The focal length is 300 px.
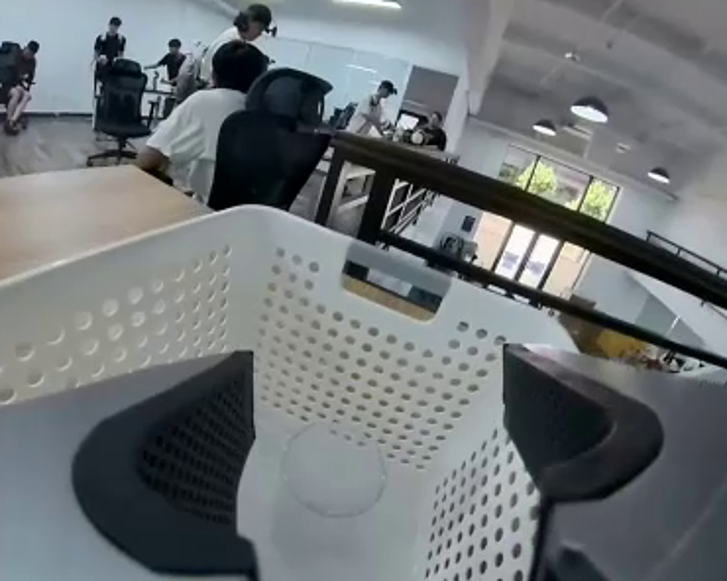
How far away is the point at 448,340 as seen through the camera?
0.789 feet

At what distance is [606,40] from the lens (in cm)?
259.4

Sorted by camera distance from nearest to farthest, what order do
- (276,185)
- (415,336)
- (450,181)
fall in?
(415,336)
(450,181)
(276,185)

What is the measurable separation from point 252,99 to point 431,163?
53.8cm

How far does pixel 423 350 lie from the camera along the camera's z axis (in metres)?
0.250

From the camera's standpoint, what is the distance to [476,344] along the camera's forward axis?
0.235 meters

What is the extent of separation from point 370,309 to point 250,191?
0.823 m

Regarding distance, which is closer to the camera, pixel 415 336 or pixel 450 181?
pixel 415 336

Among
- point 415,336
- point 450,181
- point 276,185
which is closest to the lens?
point 415,336

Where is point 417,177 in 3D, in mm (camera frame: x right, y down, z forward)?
(137, -282, 702)

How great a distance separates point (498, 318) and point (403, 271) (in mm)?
82

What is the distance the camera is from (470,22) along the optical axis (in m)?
1.637

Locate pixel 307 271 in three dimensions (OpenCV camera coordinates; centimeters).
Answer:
(-4.7, -1.5, 24.8)

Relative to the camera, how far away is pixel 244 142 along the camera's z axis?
0.760 metres

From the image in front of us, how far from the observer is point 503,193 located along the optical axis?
66.7 cm

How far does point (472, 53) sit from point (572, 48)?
10.027ft

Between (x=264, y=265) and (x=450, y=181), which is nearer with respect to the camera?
(x=264, y=265)

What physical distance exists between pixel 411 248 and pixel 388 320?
1.845 ft

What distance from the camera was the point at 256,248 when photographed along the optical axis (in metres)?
0.243

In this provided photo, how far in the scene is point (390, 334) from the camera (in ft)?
0.829

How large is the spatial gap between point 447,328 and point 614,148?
7.852 metres

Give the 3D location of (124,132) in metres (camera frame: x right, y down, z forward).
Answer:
(-2.392, -1.386, 2.203)
